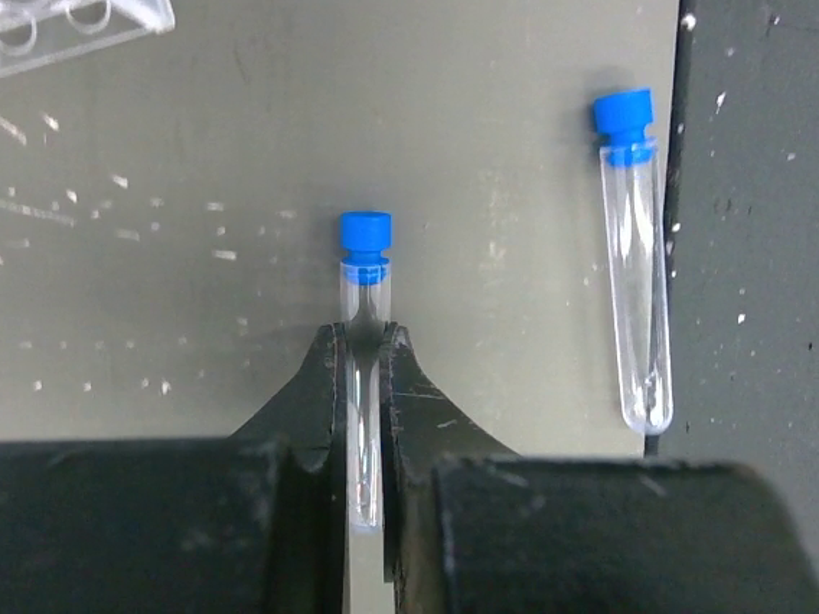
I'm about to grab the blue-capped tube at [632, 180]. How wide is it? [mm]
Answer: 14 mm
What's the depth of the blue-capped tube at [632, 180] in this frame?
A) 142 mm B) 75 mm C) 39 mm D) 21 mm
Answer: A
